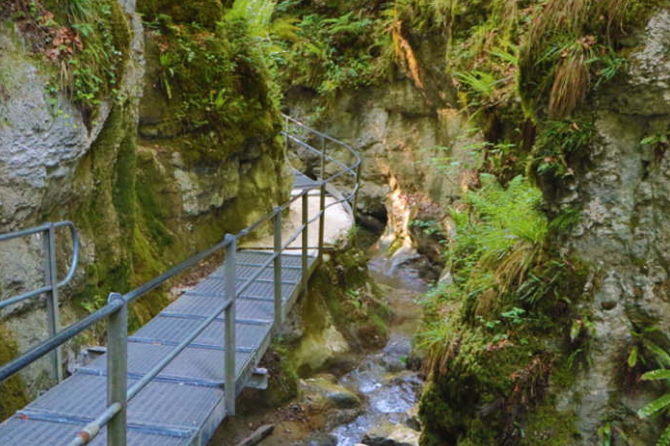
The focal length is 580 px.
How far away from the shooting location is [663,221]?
403cm

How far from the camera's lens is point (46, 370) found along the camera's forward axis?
4366mm

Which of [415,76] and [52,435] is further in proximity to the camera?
[415,76]

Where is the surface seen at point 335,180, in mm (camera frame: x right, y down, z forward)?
(17, -1134, 15377)

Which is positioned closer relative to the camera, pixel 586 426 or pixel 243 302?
pixel 586 426

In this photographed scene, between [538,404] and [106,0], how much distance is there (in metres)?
4.87

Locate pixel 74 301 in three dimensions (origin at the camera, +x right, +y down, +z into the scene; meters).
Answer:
(-2.17, 0.66, 4.78)

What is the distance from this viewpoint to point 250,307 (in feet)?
18.2

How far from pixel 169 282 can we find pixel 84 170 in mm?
1924

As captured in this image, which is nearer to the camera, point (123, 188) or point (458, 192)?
point (123, 188)

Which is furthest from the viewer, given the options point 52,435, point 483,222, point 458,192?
point 458,192

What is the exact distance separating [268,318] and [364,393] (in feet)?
8.65

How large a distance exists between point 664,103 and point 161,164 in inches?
192

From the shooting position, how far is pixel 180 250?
6.60 meters

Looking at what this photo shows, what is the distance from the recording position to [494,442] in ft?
13.8

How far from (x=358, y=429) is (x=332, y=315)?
2.16 metres

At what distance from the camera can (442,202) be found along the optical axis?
12277 mm

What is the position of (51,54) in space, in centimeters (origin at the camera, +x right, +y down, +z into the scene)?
(-218, -130, 436)

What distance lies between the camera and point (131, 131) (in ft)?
18.3

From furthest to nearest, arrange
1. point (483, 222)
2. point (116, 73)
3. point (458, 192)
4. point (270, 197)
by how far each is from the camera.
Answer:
point (458, 192) → point (270, 197) → point (483, 222) → point (116, 73)

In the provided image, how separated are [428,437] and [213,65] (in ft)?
15.8

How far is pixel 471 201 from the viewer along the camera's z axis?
5.57 meters

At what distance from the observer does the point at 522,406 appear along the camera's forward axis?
4.20 metres
